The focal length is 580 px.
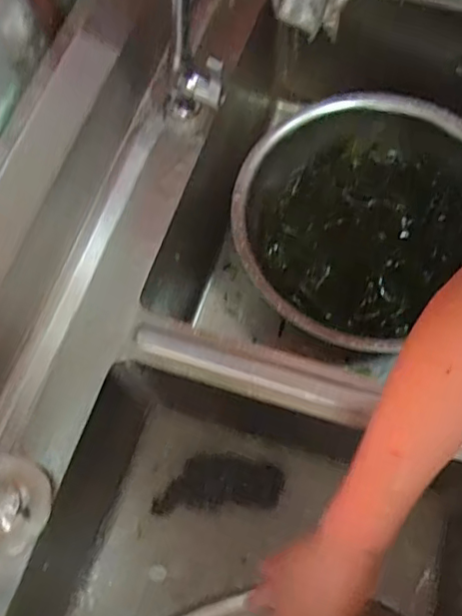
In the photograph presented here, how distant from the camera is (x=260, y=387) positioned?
0.57 meters

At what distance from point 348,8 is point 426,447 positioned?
70.3 centimetres

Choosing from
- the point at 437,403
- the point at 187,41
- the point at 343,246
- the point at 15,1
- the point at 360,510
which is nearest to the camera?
the point at 437,403

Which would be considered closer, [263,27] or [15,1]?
[15,1]

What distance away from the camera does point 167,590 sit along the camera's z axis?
73.8 centimetres

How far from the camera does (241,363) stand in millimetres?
577

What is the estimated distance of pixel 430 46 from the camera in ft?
2.88

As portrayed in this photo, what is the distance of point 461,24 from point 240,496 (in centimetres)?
69.7

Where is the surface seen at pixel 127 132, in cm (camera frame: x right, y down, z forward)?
(-11.4, -19.3, 67.2)

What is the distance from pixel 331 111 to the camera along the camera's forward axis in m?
0.88

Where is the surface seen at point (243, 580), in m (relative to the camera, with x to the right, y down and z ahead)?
(0.017, 0.356, 0.740)

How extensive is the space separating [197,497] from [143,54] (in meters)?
0.53

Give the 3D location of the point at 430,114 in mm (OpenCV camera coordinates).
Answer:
(291, -279, 856)

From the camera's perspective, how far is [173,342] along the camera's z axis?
0.59 metres

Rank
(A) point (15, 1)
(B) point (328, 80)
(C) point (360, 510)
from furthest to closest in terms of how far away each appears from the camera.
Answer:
(B) point (328, 80)
(A) point (15, 1)
(C) point (360, 510)

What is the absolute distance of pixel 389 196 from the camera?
35.54 inches

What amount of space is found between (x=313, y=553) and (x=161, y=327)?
26.5 centimetres

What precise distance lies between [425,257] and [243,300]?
10.85 inches

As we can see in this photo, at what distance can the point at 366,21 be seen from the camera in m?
0.88

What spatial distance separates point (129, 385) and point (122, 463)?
0.19m

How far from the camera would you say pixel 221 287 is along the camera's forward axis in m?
0.87

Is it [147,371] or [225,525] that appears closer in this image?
[147,371]

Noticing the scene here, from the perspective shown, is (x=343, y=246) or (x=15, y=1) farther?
(x=343, y=246)
